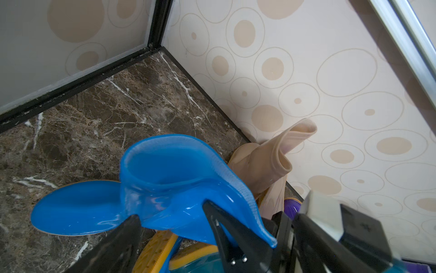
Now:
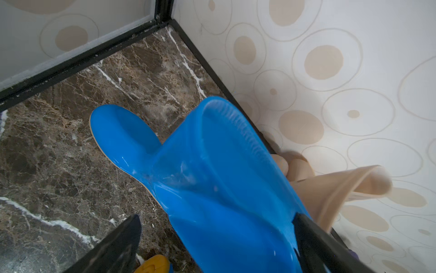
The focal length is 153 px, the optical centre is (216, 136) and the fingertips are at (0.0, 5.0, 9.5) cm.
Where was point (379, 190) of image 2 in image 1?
[310, 131]
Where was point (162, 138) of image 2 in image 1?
[164, 132]
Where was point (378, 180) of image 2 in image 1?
[309, 125]
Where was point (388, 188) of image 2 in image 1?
[314, 129]
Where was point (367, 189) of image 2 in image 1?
[304, 132]
